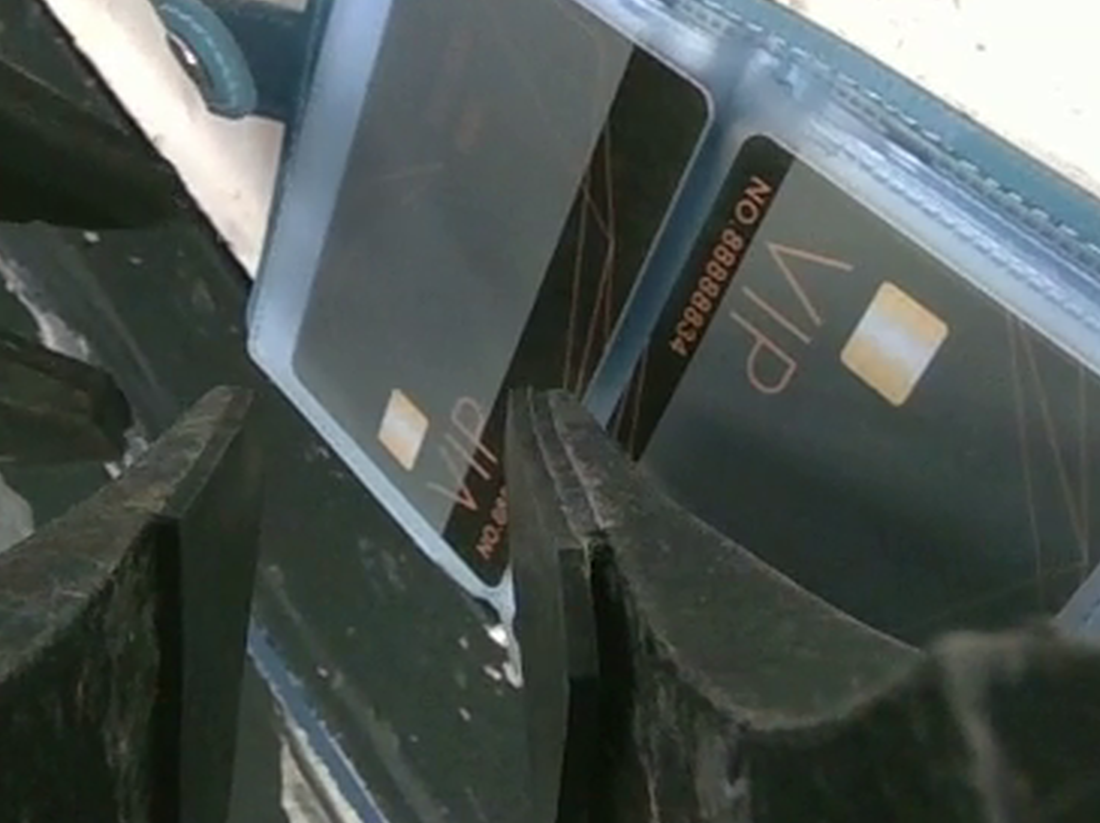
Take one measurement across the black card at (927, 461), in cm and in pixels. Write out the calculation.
True size ≈ 5.3 cm
Edges: (678, 286), (1087, 574)
Size in pixels = sqrt((1087 - 678)^2 + (574 - 286)^2) = 500 px
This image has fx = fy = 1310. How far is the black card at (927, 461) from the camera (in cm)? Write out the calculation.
Distance from the camera = focal length * true size / size in pixels = 1310 * 5.3 / 500 = 13.9 cm
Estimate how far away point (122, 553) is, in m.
0.093
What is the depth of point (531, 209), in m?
0.172
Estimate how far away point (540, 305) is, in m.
0.174
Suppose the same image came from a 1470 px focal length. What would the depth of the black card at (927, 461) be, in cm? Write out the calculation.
Distance from the camera = focal length * true size / size in pixels = 1470 * 5.3 / 500 = 15.6 cm
